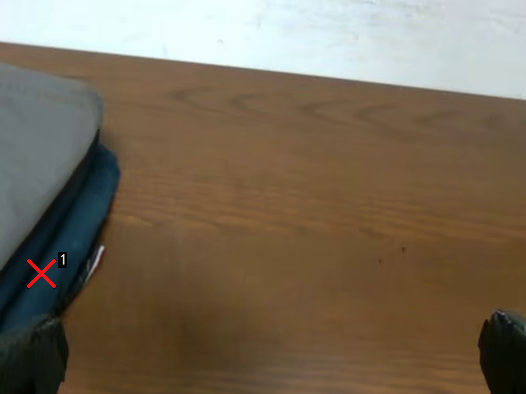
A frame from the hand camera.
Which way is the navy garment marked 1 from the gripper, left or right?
Left
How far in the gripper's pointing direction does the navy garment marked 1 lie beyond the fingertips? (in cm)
Approximately 21.4 centimeters
